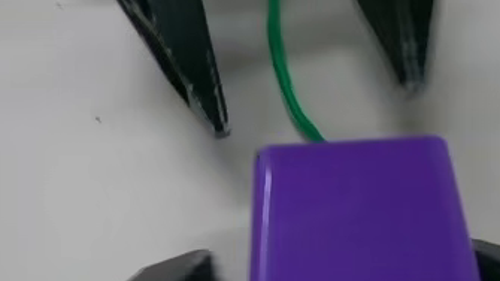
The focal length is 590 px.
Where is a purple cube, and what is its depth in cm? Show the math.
Pixel: (361, 250)
Edges: (250, 275), (475, 262)
Size in the image = √((475 − 250)² + (275 − 262)²) = 225 px
True size ≈ 3.2 cm
Distance from the camera = focal length × true size ÷ size in the image = 590 × 3.2 ÷ 225 = 8.4 cm
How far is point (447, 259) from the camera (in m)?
0.082
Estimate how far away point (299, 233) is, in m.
0.087
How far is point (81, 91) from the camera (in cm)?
13.8
